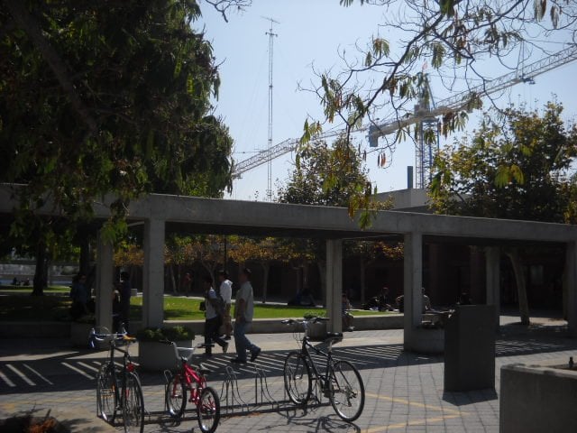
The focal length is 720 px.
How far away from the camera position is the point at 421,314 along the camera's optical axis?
17.4m

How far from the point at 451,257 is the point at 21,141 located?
37.2 meters

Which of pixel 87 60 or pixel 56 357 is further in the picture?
pixel 56 357

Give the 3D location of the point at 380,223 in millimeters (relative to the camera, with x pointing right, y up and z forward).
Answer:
(2166, -159, 16969)

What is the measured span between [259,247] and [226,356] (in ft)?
91.7

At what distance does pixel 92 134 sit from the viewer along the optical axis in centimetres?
944

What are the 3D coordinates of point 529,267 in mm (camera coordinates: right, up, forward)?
(13795, -2914, 41406)

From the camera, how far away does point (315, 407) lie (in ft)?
33.2

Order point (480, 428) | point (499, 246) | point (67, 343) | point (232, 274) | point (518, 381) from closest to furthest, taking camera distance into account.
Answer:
point (518, 381)
point (480, 428)
point (67, 343)
point (499, 246)
point (232, 274)

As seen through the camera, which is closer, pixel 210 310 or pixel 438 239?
pixel 210 310

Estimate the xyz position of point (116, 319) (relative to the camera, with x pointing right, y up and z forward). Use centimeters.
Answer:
(-444, -267, 1870)

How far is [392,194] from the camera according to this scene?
50.3 metres

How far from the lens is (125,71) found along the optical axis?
9.77m

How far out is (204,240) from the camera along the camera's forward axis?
30172mm

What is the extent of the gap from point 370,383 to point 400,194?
3850 cm

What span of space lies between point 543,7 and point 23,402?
27.9ft

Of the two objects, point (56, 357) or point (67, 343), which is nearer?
point (56, 357)

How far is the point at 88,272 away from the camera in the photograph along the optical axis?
26672 millimetres

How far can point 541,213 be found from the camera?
2417cm

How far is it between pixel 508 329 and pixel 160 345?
1467 cm

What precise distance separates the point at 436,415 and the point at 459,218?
9151mm

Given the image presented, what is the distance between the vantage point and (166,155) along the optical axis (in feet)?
31.4

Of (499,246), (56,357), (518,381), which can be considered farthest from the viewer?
(499,246)
